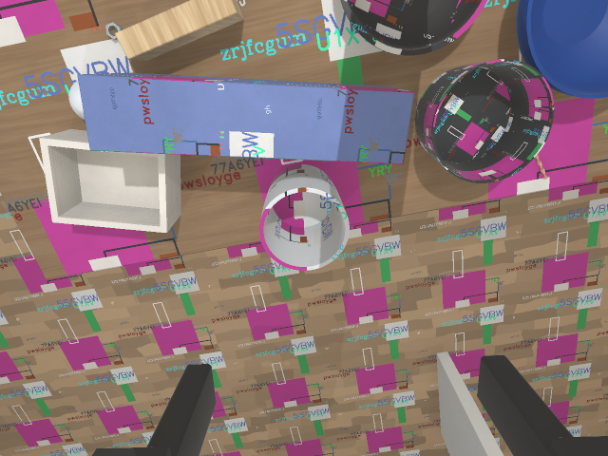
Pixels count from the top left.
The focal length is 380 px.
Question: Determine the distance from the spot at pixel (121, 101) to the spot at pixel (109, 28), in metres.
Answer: 0.12

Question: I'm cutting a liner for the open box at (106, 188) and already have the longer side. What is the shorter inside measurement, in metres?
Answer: 0.07

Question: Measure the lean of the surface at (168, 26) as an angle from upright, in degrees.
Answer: 90

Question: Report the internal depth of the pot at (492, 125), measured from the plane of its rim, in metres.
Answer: 0.06

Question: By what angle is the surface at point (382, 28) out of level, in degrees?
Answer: 35

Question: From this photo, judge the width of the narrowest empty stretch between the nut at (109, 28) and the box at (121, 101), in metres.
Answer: 0.03

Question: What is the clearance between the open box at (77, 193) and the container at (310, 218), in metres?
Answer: 0.10

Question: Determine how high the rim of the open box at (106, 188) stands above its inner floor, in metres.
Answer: 0.05

